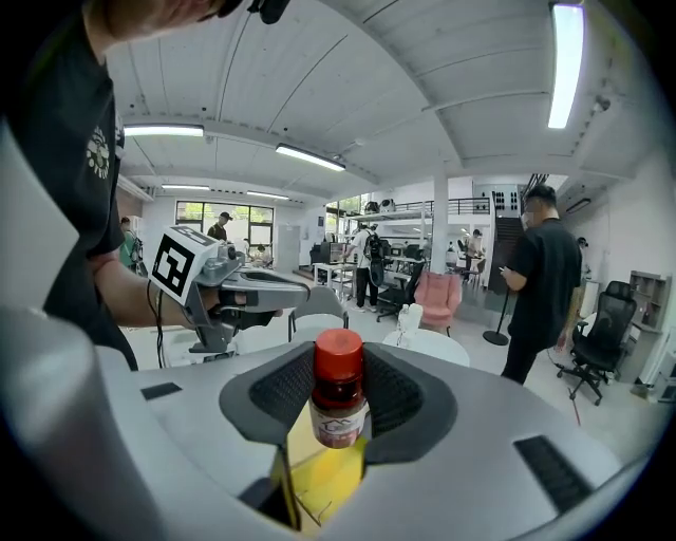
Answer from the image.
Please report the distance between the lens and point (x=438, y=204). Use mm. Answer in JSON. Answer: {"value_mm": 2562}
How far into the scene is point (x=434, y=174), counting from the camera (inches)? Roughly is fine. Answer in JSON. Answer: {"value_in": 100}
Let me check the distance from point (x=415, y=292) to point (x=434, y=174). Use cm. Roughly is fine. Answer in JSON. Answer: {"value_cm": 224}
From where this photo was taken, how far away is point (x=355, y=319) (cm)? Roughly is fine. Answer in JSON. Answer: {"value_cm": 253}
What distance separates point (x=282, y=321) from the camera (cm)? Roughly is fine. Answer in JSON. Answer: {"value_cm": 249}
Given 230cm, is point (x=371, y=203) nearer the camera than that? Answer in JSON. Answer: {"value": false}
